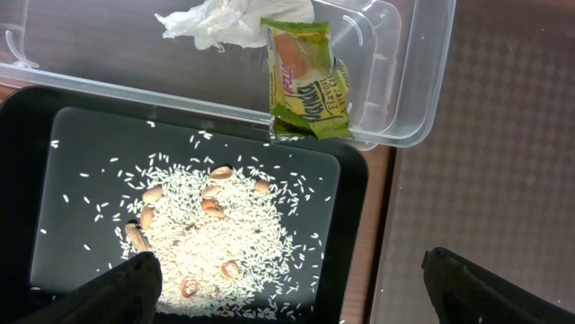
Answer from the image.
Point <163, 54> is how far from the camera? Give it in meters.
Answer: About 0.244 meters
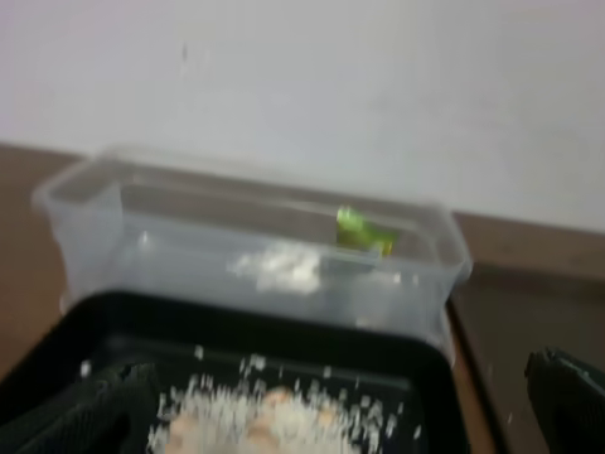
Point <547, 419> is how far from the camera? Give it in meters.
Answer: About 0.084 meters
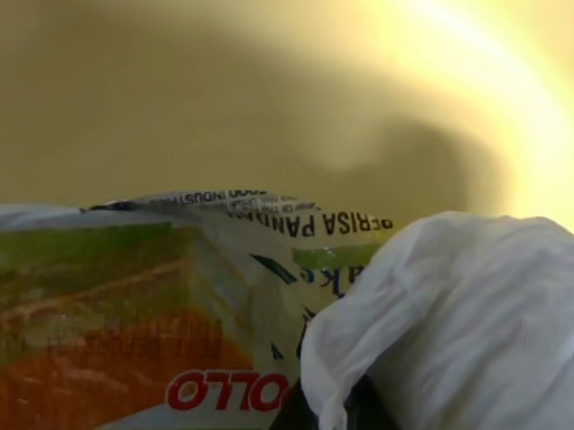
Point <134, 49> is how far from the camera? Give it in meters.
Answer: About 0.101 meters
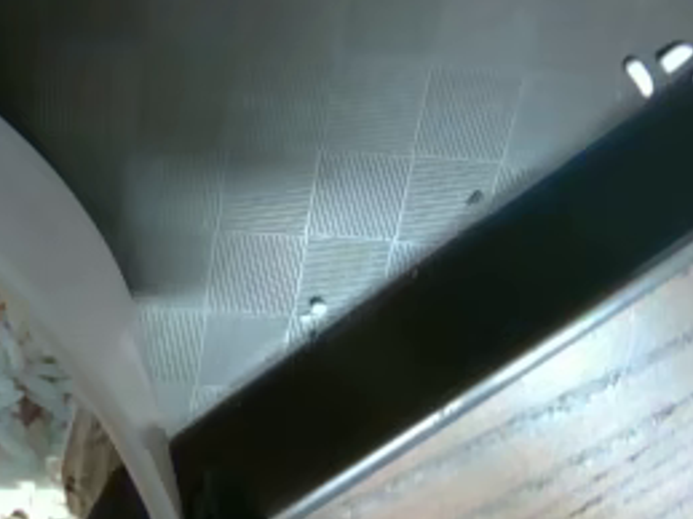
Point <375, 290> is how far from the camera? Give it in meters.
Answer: About 0.127 meters
